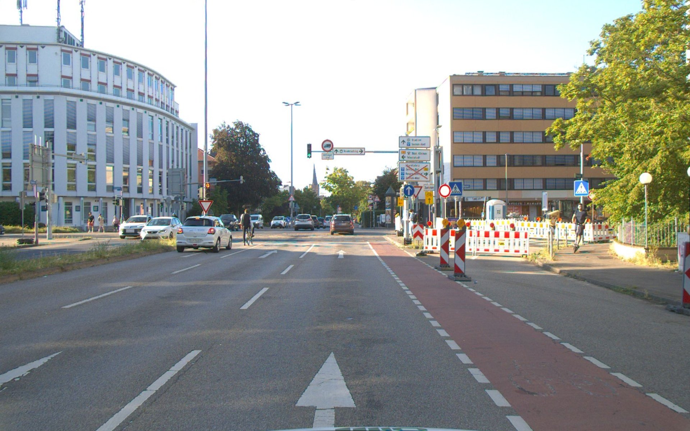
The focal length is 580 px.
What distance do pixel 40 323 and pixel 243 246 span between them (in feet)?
68.6

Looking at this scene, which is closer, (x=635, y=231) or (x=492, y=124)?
(x=635, y=231)

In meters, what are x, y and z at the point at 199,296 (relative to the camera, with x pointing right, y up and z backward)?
(-2.90, -1.56, -11.16)

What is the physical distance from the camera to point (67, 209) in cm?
7137

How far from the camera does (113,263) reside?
19.1m

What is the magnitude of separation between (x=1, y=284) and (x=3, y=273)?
24.6 inches

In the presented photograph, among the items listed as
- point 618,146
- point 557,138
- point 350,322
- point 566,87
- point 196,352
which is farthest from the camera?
point 557,138

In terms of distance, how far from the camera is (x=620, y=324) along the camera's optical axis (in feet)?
28.5

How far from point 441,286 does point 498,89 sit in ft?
211

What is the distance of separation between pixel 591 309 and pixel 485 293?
2.34 meters

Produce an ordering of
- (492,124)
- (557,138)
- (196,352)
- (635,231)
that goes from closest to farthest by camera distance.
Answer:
(196,352)
(635,231)
(557,138)
(492,124)

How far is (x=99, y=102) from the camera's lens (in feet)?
239

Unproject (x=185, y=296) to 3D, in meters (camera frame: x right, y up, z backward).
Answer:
(-3.18, -1.55, -11.17)

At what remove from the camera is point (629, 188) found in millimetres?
20279

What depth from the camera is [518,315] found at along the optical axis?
9295 mm

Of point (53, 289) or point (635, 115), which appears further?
point (635, 115)

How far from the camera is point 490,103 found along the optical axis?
72823 millimetres

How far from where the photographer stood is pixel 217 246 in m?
24.4

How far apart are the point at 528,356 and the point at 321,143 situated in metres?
29.1

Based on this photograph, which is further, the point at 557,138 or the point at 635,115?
the point at 557,138

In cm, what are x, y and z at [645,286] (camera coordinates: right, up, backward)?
(656, -158, -1292)

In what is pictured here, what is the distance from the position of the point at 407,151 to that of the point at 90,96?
173 ft

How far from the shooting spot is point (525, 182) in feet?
240
